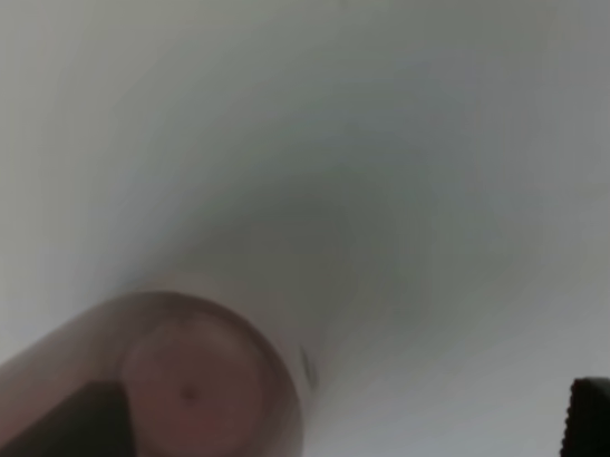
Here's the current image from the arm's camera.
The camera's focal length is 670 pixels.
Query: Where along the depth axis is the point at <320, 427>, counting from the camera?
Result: around 15.8 cm
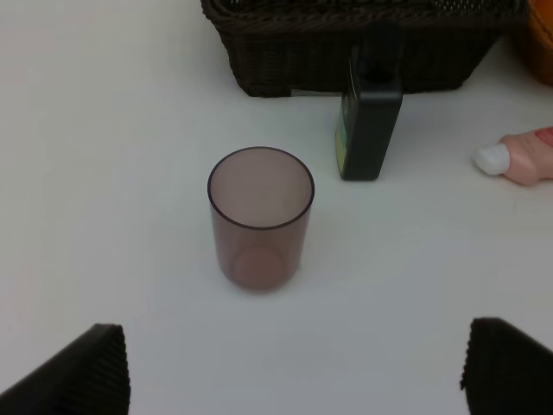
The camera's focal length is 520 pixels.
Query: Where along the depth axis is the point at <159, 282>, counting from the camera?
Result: around 43.2 cm
